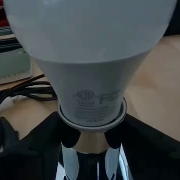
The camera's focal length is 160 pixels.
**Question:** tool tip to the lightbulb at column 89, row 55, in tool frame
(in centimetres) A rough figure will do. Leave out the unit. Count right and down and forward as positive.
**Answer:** (-1, -5, -4)

